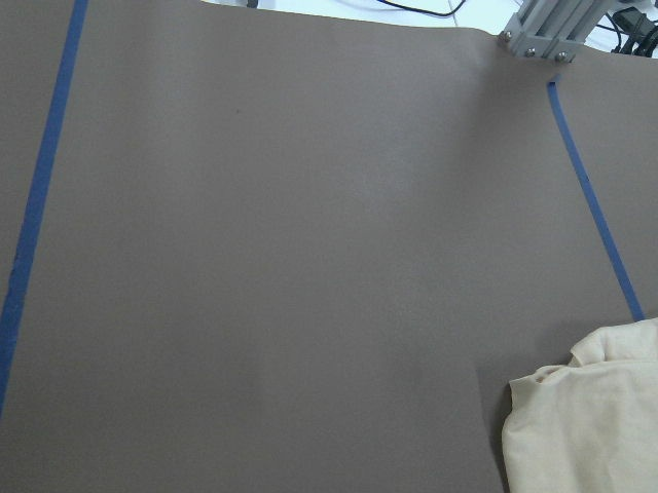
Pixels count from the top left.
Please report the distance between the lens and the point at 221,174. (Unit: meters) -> About 0.320 m
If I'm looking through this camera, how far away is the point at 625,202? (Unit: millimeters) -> About 385 mm
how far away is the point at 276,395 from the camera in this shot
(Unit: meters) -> About 0.262 m
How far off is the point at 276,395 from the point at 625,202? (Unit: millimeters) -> About 318 mm
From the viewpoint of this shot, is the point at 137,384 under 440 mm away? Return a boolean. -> True
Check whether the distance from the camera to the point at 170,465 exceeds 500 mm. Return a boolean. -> False
